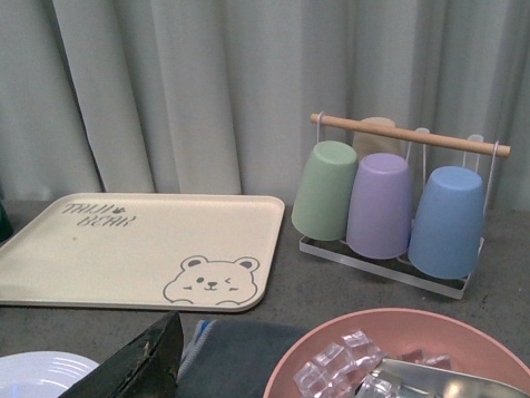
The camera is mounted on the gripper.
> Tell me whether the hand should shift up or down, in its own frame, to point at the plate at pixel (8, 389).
Shift down.
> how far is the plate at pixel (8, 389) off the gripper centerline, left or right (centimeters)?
Around 29.5 cm left.
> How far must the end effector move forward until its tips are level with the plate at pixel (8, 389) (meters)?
Roughly 0.196 m ahead of the tips.
